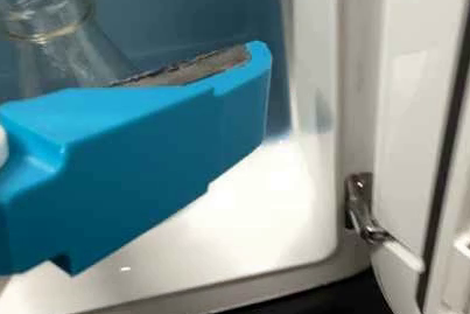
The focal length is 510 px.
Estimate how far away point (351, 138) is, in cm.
19.3
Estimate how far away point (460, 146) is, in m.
0.145
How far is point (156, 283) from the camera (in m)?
0.230
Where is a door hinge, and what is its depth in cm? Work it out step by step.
Pixel: (362, 221)
Opposite edges: (352, 174), (376, 245)
Span in pixels = sqrt((376 - 352)^2 + (245 - 174)^2) = 75 px
Real span: about 2.9 cm
Distance = focal length * real span / span in pixels = 510 * 2.9 / 75 = 19.7 cm
